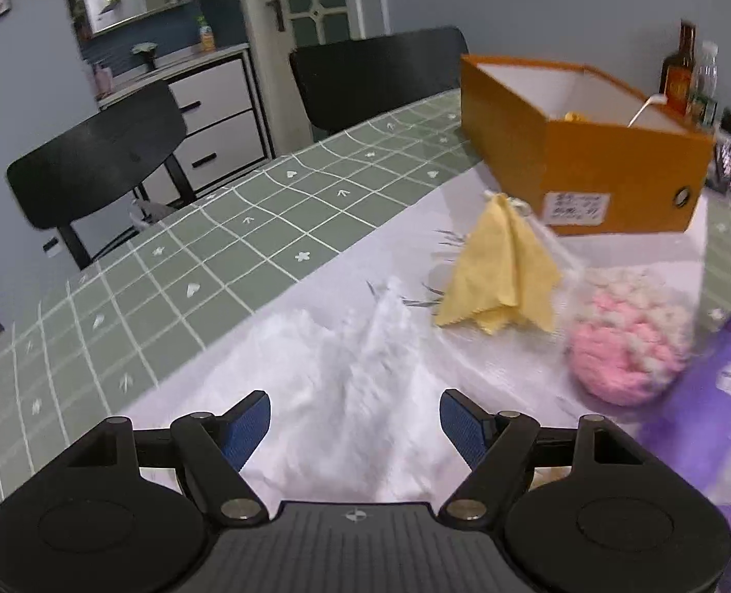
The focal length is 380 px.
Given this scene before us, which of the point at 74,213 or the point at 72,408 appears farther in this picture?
the point at 74,213

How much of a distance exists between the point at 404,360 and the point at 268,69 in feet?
6.037

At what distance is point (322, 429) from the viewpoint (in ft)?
0.711

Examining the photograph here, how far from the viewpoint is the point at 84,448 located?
6.8 cm

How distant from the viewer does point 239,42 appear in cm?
156.1

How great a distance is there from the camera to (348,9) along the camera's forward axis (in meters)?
1.006

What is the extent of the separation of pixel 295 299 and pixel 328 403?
97 mm

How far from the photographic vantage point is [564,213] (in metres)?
0.302

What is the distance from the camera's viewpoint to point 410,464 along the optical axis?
7.72 inches

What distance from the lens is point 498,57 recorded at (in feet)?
1.475

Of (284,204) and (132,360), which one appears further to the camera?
(284,204)

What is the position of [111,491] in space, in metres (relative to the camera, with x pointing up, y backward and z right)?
(-0.037, -0.054, -0.048)

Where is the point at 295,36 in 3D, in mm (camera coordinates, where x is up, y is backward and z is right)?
(1206, -1469, -315)

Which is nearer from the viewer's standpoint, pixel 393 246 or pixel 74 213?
pixel 393 246

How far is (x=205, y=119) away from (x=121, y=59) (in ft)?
2.257

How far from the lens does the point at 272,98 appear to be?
1.709 m

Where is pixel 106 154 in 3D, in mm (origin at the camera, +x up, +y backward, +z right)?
(287, -600, -509)

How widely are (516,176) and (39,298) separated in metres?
1.902

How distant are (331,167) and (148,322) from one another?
28.2 cm

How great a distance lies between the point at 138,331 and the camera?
0.287 metres

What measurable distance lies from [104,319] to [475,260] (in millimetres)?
324

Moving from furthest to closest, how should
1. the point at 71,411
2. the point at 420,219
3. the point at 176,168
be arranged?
the point at 176,168 > the point at 420,219 > the point at 71,411

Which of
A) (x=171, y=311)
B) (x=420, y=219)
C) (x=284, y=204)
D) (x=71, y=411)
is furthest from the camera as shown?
(x=284, y=204)
